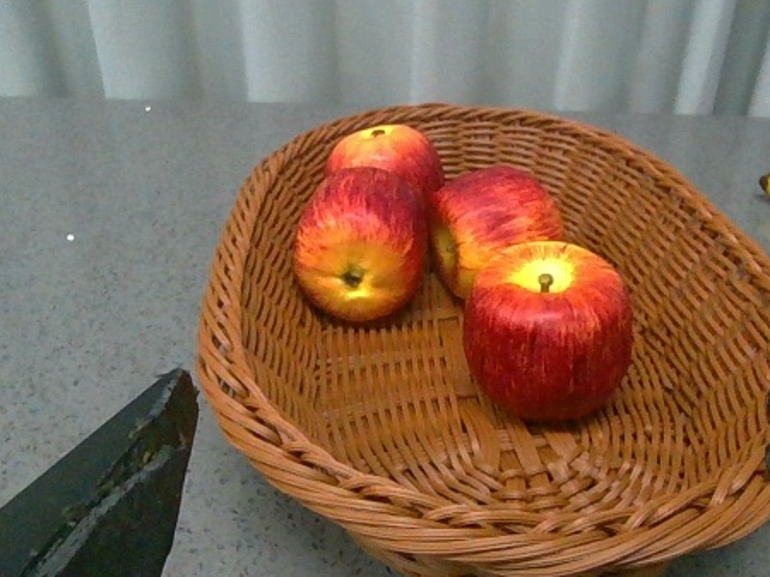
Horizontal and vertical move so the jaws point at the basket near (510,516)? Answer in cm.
Right: 1.8 cm / down: 8.4 cm

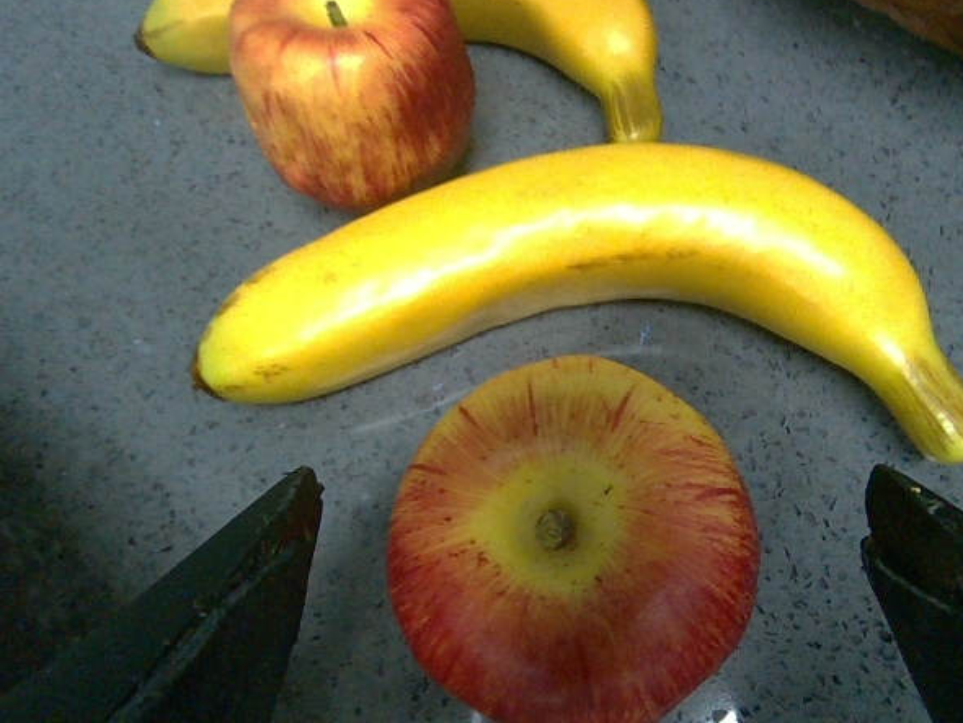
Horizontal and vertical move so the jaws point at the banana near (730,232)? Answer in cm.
Right: 4.2 cm / up: 1.3 cm

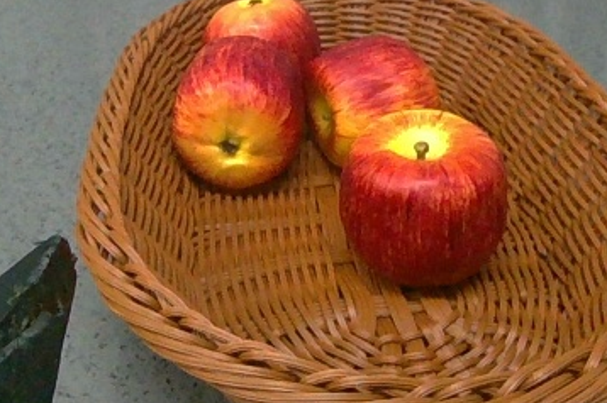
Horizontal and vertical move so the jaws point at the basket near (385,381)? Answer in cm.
Right: 1.8 cm / down: 8.4 cm

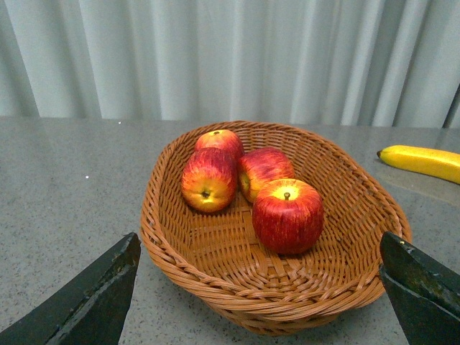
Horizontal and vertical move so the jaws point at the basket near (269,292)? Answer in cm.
Right: 1.6 cm / down: 8.3 cm

